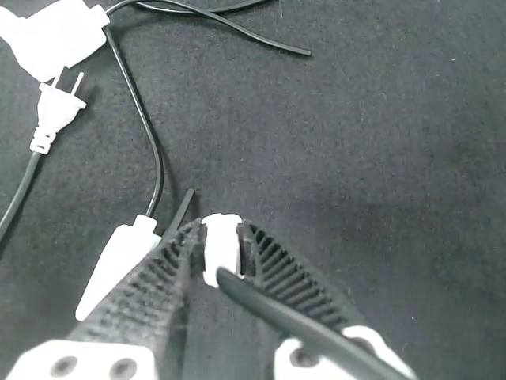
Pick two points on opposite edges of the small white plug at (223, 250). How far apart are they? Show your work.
Physical size ≈ 1.2 cm
Opposite edges: (205, 250), (240, 250)
Size in pixels = 240 - 205 = 35 px
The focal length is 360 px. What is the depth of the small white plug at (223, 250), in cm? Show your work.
Depth = focal length · physical size / size in pixels = 360 · 1.2 / 35 = 12.3 cm
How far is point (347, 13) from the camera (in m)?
0.226
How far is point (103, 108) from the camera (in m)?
0.218
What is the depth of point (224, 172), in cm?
20.7
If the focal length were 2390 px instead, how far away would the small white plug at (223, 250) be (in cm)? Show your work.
Depth = focal length · physical size / size in pixels = 2390 · 1.2 / 35 = 81.9 cm
